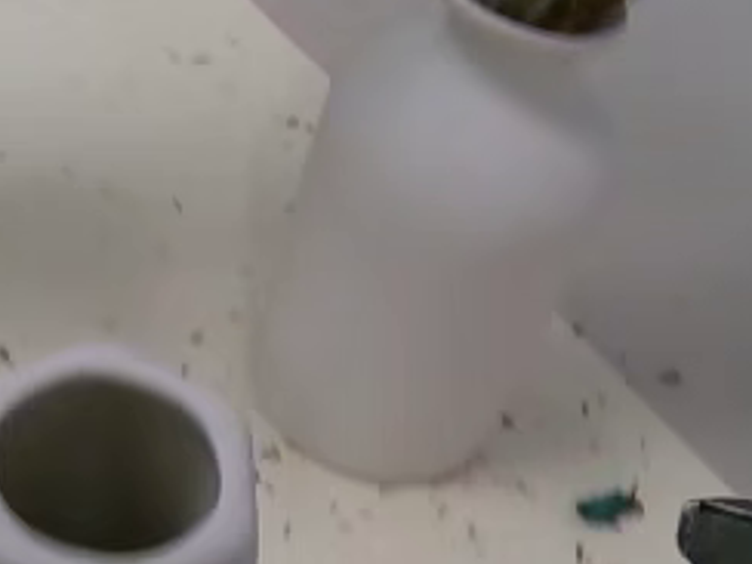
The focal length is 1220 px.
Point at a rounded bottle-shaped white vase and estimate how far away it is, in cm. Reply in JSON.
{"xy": [460, 146], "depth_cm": 28.1}
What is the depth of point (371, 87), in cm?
29.6
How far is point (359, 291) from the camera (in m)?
0.31
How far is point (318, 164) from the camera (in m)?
0.32
